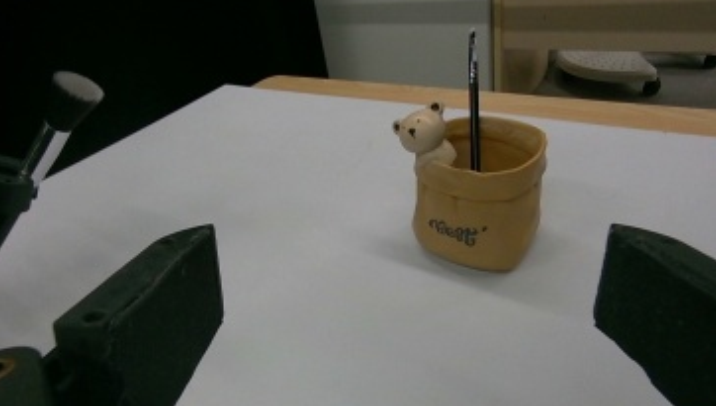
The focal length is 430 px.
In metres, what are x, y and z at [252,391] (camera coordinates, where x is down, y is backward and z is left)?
(0.105, -0.237, 0.059)

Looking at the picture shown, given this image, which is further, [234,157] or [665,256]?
[234,157]

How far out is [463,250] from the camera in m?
0.266

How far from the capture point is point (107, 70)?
1.265 meters

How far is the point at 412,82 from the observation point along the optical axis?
1.684 meters

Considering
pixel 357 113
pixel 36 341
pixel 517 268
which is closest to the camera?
pixel 517 268

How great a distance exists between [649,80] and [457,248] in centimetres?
178.0

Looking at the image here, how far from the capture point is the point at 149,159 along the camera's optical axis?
523 millimetres

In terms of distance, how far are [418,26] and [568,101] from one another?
1186 mm

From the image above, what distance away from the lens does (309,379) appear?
9.29 inches

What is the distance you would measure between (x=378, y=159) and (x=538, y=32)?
1217mm

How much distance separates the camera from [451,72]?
1.581 metres

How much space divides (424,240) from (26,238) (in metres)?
0.390

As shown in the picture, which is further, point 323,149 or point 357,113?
point 357,113

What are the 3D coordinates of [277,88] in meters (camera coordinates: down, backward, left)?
(-0.185, -0.704, 0.129)

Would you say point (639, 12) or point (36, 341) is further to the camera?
point (639, 12)

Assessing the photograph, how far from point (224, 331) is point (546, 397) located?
7.57 inches

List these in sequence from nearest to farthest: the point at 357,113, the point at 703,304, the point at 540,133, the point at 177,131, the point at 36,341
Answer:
the point at 703,304 < the point at 540,133 < the point at 36,341 < the point at 357,113 < the point at 177,131

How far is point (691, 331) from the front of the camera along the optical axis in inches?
2.80

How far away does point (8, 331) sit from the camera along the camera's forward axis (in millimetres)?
316

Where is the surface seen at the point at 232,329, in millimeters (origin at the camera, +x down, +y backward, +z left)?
(82, -277, 81)

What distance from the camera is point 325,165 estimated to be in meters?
0.431

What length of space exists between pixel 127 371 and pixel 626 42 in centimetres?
154.1
